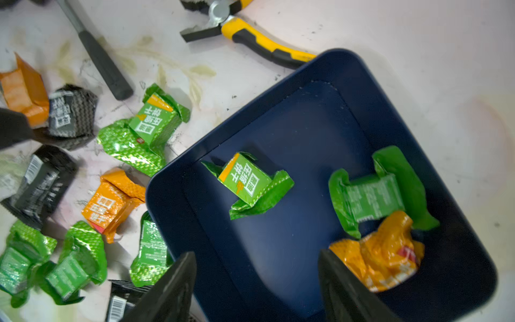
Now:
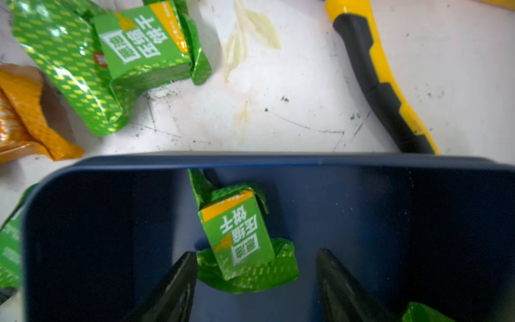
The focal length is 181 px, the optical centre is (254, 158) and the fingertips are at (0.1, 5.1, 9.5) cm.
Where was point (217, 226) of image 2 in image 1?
[231, 180]
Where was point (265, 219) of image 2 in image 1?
[255, 163]
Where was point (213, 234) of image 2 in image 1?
[231, 185]
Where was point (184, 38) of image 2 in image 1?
[168, 104]
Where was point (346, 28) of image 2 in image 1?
[240, 39]
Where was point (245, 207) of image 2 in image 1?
[239, 162]
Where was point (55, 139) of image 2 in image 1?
[140, 189]
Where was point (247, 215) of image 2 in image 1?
[242, 166]
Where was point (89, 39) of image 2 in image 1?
[131, 135]
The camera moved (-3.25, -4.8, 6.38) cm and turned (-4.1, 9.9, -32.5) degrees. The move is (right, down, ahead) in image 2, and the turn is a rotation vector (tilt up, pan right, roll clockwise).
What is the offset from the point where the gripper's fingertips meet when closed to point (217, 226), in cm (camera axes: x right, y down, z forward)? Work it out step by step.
Match in image 1: (231, 180)
Lens distortion: small
Corrected for the turn = (231, 180) rotated by (4.1, -9.9, 32.5) degrees = (195, 143)
Shift in y = 143 - 226 = -83 px
Pixels from centre = 143 - 158 = -15 px
Depth = (focal length * move down - pixels from centre * move ahead) / shift = (181 * (-4.8) - (-15) * 6.38) / (-83) = (-868.8 - (-95.7)) / (-83) = -773.1 / (-83) = 9.3 cm
Right of the camera ≈ -1.9 cm
Down from the camera ≈ 3.3 cm
From the fingertips = (right, down, depth) - fingertips = (-1.9, 3.3, 9.3) - (0.1, 5.1, 9.5) = (-2.0, -1.8, -0.2) cm
Between the fingers? maybe
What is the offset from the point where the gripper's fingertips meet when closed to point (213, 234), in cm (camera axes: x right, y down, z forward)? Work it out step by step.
Match in image 1: (231, 185)
Lens distortion: small
Corrected for the turn = (231, 185) rotated by (4.1, -9.9, 32.5) degrees = (192, 147)
Shift in y = 147 - 234 = -87 px
Pixels from centre = 147 - 158 = -11 px
Depth = (focal length * move down - pixels from centre * move ahead) / shift = (181 * (-4.8) - (-11) * 6.38) / (-87) = (-868.8 - (-70.18)) / (-87) = -798.62 / (-87) = 9.2 cm
Right of the camera ≈ -2.1 cm
Down from the camera ≈ 3.6 cm
From the fingertips = (right, down, depth) - fingertips = (-2.1, 3.6, 9.2) - (0.1, 5.1, 9.5) = (-2.2, -1.5, -0.3) cm
Between the fingers? maybe
